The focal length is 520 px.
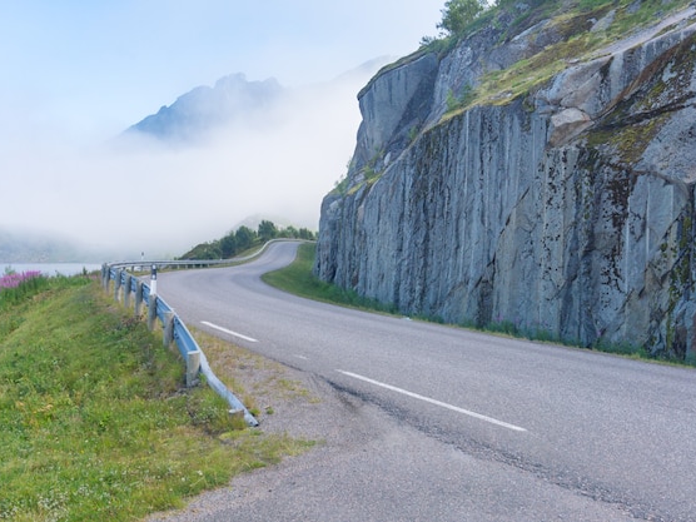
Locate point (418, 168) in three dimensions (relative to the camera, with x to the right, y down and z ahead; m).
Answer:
(3.32, -4.36, 24.71)

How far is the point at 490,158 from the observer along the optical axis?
19234 mm

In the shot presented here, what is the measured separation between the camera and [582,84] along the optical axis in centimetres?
1644

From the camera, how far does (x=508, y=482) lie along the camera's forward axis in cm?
461

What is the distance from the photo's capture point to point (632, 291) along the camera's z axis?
42.0ft

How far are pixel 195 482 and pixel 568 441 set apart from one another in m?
3.74

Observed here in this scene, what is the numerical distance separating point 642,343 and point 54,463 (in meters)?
12.1

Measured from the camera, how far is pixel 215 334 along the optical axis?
1204cm

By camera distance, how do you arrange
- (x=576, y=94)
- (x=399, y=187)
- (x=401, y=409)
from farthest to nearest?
1. (x=399, y=187)
2. (x=576, y=94)
3. (x=401, y=409)

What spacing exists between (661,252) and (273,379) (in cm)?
965

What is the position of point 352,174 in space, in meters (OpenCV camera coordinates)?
(0.37, -7.43, 45.07)

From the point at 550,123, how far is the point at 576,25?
10219 mm

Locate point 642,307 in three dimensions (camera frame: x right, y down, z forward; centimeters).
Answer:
(700, 110, 1254)

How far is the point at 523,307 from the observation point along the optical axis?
53.4 feet

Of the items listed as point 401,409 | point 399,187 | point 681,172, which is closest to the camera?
point 401,409

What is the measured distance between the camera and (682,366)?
33.1 ft

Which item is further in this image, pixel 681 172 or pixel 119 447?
pixel 681 172

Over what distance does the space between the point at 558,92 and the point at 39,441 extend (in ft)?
54.3

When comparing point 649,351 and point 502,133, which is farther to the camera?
point 502,133

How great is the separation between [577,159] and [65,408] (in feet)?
45.9

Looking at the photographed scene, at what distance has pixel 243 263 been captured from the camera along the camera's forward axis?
48.5 metres

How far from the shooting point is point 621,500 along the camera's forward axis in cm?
425

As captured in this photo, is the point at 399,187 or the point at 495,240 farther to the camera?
the point at 399,187
